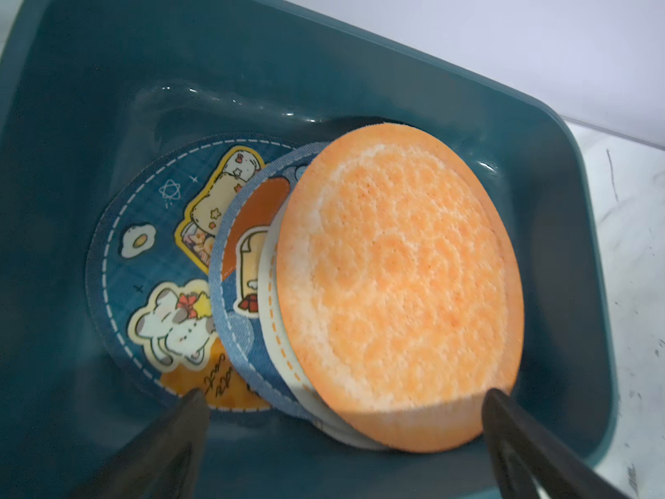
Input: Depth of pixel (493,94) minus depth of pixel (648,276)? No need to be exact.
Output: -13 centimetres
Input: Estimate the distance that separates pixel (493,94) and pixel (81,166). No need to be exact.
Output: 26 centimetres
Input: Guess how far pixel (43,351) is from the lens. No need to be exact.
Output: 14 centimetres
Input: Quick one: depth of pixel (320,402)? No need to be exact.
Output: 17 centimetres
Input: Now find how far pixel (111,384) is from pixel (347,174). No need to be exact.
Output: 17 centimetres
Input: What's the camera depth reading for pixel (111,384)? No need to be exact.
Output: 16 centimetres
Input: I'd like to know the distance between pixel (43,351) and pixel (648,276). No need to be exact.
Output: 57 centimetres
